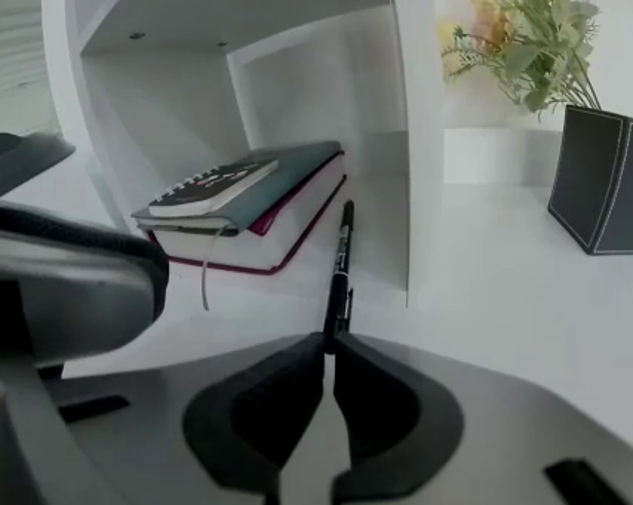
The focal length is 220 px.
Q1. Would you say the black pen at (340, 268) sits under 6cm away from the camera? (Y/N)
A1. N

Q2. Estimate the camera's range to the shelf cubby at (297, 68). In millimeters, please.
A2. 262mm

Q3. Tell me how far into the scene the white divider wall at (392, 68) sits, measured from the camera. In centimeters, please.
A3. 22.3cm

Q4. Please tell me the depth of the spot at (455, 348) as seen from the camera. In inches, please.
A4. 4.3in

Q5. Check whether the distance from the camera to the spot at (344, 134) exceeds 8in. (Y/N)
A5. Y

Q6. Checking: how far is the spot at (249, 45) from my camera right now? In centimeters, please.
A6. 24.4cm

